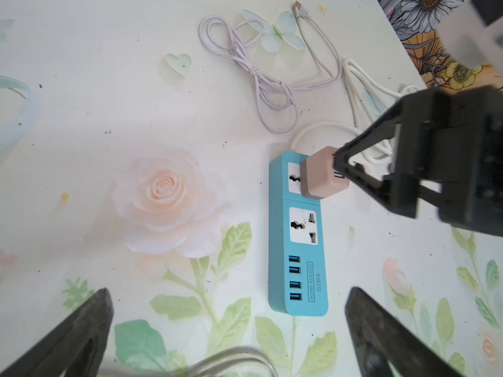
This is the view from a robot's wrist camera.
> which way does the blue power strip move in the image to get to the pinkish-beige USB wall adapter, up or down?
up
> Assess: is the blue power strip narrow enough for a finger spread of 3.1 centimeters? True or false?
false
